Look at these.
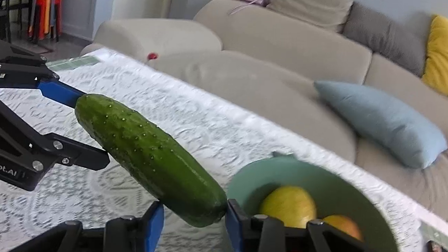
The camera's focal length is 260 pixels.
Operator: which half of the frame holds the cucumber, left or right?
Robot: left
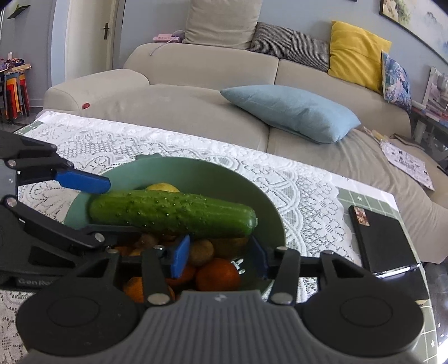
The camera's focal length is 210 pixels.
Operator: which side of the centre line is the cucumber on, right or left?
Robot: left
